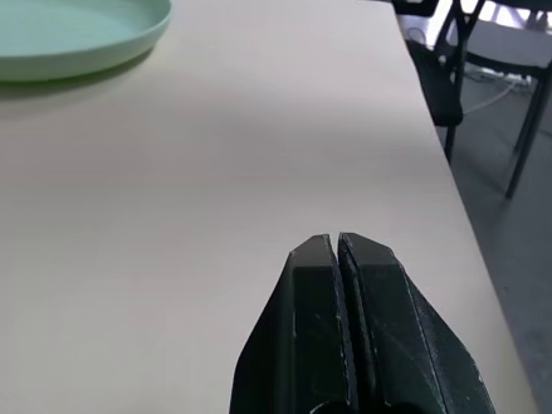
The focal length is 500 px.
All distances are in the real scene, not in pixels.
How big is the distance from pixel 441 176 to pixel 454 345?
0.710ft

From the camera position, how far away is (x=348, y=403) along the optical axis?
6.0cm

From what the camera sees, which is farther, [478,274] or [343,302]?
[478,274]

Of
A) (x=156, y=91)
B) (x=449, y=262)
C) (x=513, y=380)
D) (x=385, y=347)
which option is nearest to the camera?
(x=385, y=347)

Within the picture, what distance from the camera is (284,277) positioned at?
0.257 ft

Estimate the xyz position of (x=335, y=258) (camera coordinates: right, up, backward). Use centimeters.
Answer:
(1.0, -0.9, -8.5)

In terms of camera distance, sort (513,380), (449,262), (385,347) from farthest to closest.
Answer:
1. (449,262)
2. (513,380)
3. (385,347)

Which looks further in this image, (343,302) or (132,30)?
(132,30)

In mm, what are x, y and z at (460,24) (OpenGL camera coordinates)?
(498, 492, -1318)

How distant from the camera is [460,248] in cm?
22.5

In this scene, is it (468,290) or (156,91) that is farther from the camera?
(156,91)

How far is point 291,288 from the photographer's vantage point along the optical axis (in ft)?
0.245

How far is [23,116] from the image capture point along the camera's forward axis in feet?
0.914

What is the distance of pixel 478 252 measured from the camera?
22.5 cm

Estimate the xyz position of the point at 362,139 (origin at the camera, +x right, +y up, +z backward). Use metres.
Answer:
(0.051, 0.040, -0.293)

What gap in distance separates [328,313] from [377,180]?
19.7cm

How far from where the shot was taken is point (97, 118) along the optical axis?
28.2cm

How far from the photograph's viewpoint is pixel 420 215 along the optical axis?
240 millimetres

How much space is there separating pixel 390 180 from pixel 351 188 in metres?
0.024

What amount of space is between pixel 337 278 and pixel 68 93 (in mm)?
274

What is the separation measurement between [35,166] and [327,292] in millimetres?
211

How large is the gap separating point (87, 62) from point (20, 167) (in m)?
0.102

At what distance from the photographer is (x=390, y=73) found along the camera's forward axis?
0.374 m
